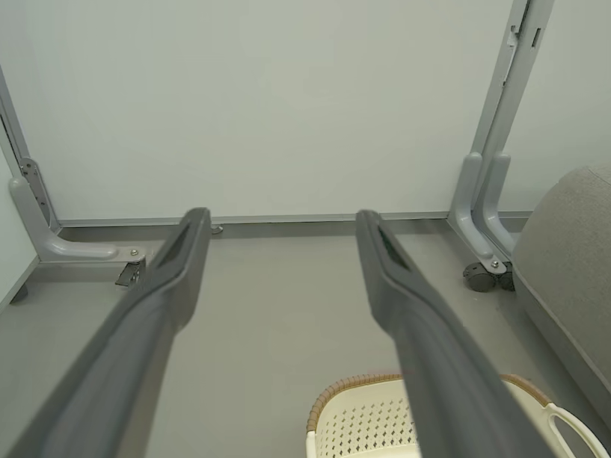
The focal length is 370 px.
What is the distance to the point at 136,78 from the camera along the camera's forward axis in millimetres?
641

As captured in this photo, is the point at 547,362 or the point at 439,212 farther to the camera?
the point at 439,212

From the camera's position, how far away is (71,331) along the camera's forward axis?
0.662 metres

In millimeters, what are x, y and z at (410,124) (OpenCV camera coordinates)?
(222, -221, 777)

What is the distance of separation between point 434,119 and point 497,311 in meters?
0.408

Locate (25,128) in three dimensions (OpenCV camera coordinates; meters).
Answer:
(-0.556, -0.198, 0.661)

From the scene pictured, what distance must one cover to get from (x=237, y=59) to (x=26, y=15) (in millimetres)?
371

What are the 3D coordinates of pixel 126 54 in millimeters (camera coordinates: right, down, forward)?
(-323, -317, 614)

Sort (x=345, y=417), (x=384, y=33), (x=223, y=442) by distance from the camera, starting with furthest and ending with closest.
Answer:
1. (x=384, y=33)
2. (x=223, y=442)
3. (x=345, y=417)

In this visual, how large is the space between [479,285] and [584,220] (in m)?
0.282

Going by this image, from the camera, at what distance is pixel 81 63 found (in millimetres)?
611

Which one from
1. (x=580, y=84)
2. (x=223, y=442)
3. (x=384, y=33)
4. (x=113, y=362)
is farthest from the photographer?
(x=580, y=84)

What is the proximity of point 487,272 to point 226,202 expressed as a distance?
1.883ft

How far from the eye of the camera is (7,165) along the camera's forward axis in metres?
0.589

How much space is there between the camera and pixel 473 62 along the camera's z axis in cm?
72.0

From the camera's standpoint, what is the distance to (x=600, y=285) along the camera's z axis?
0.529 meters

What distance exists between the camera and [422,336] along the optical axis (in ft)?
0.241

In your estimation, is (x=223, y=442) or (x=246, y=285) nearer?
(x=223, y=442)

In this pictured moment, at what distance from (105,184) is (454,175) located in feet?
2.576

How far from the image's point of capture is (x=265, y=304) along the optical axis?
74.8cm

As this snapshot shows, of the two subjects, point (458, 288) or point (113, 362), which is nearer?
point (113, 362)

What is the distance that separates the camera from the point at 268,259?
857 millimetres

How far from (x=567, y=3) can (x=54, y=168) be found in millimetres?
1063
